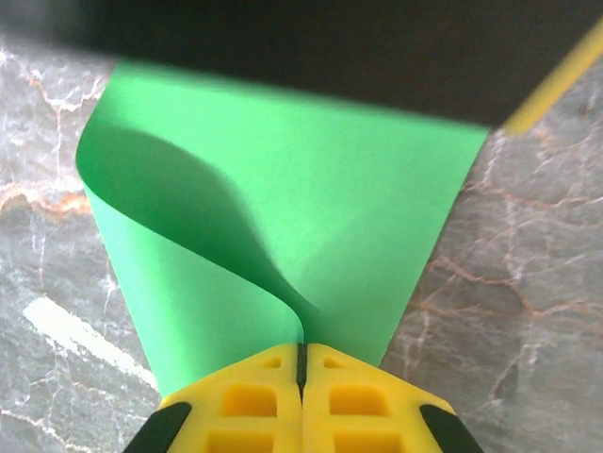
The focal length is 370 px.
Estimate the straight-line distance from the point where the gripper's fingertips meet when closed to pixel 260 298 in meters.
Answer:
0.020

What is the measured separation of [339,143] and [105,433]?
12.0 cm

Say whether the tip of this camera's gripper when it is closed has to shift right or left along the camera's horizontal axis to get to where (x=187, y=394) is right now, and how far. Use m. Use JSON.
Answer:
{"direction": "left", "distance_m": 0.022}

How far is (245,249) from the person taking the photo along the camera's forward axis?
3.85 inches

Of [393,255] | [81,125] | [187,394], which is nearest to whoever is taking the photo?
[187,394]

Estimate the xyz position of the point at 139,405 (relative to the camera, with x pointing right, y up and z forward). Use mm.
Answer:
(-52, -57, 116)

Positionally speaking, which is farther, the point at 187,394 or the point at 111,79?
the point at 111,79

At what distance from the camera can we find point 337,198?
0.090 meters

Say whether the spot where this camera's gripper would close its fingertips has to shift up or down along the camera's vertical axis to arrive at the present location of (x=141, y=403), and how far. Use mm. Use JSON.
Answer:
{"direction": "down", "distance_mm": 22}

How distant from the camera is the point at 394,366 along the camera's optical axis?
0.092 meters

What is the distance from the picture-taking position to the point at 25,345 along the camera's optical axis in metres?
0.126

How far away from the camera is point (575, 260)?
0.079 meters

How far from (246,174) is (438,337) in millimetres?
63

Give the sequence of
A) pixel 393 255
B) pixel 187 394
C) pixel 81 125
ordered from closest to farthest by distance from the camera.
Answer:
1. pixel 187 394
2. pixel 393 255
3. pixel 81 125

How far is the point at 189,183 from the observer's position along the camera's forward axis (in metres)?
0.100

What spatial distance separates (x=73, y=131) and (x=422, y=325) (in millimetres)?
113

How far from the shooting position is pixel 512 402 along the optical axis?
86 mm

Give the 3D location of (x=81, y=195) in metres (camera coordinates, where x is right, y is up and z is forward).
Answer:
(-0.069, 0.008, 0.112)

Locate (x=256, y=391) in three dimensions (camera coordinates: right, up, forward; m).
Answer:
(-0.009, -0.032, 0.070)

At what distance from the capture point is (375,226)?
8.8cm

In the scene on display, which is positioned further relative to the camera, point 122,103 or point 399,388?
point 122,103

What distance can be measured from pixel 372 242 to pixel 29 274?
11.4 cm

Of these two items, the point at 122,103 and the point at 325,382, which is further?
the point at 122,103

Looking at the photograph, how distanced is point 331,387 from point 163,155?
7.3 cm

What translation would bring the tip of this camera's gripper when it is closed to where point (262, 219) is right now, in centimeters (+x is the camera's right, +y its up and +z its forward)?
(-1.1, 3.6, 0.2)

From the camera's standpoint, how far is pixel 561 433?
8.3 cm

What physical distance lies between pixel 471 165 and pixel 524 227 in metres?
0.018
